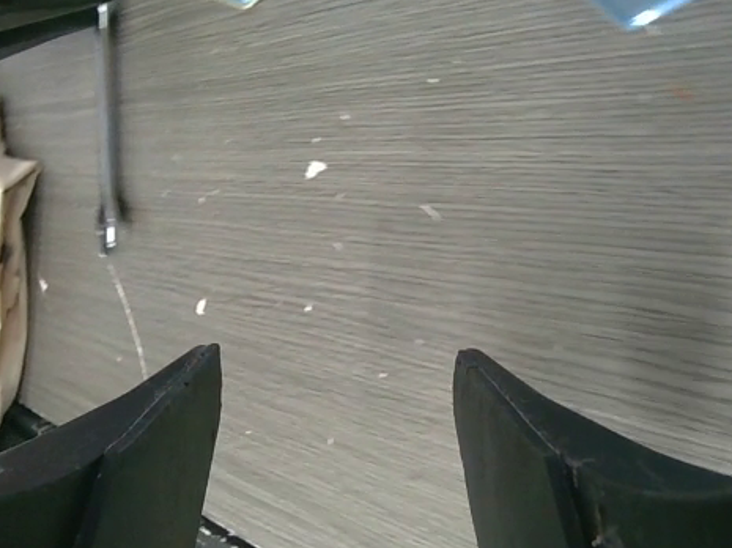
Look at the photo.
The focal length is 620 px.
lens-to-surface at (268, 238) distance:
29.8 centimeters
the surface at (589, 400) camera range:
20.5 centimeters
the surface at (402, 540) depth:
25.3 centimeters
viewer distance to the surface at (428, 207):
24.3 centimeters
